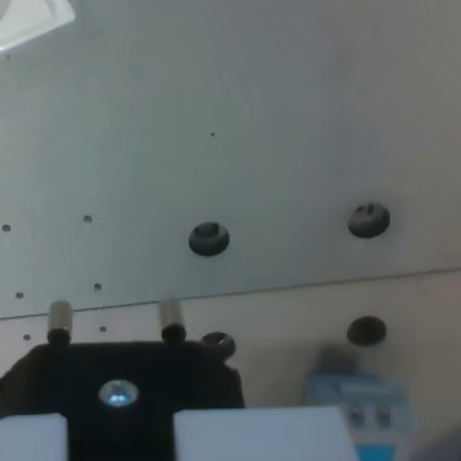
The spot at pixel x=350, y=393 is 1.0 inches above the tabletop.
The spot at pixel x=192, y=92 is 0.0 inches above the tabletop.
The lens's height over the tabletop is 14.0 inches.
